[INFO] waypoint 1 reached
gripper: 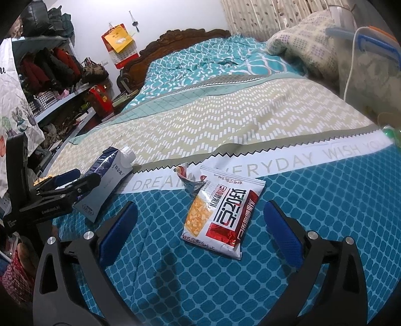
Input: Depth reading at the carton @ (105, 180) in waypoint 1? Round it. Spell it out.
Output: Twenty centimetres
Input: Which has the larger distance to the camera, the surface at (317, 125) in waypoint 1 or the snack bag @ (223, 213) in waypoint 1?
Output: The surface at (317, 125) in waypoint 1
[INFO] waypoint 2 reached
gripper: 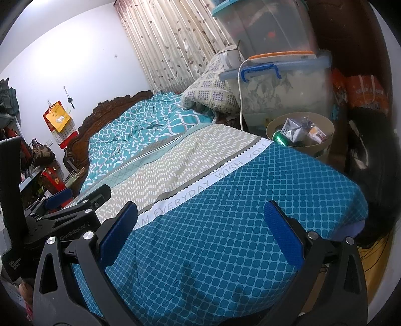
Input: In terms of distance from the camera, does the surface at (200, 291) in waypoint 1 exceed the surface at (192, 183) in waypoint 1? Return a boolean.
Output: False
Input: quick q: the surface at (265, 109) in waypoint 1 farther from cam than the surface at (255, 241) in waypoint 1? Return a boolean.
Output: True
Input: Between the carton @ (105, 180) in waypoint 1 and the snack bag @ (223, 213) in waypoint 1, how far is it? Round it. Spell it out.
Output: Eighteen centimetres
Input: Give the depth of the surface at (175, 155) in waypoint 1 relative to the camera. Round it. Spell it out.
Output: Twenty-four centimetres
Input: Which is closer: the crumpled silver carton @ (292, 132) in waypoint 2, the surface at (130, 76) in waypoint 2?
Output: The crumpled silver carton @ (292, 132) in waypoint 2
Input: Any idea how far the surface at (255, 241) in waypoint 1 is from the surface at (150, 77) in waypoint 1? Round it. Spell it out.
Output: One hundred eighty-two centimetres
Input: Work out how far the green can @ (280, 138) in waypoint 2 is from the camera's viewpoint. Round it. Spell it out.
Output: Thirty-seven centimetres
